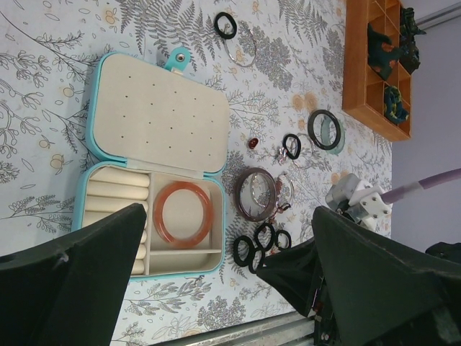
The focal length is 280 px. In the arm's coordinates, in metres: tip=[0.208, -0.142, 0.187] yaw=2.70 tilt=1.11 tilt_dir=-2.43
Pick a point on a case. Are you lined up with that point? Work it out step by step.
Case: at (157, 125)
Where the gripper would land if lowered vertically: (115, 205)
Gap right in the image ≈ 0.030 m
Gap up in the image ≈ 0.083 m
Image right, in the arm's axes = (cos(yaw), sin(yaw)) = (cos(2.70), sin(2.70)) = (-0.904, 0.427)
Image up, in the arm's axes = (-sin(yaw), cos(yaw)) = (-0.427, -0.904)
Move = gap right × image right + gap up × image up = 0.030 × (-0.904, 0.427) + 0.083 × (-0.427, -0.904) = (-0.063, -0.062) m
Target = tip + move = (0.208, -0.142) + (-0.063, -0.062) = (0.145, -0.204) m
Distance to move = √((-0.063)² + (-0.062)²) = 0.088 m
Lined up (within 0.02 m)? 0.088 ≥ 0.02, so no
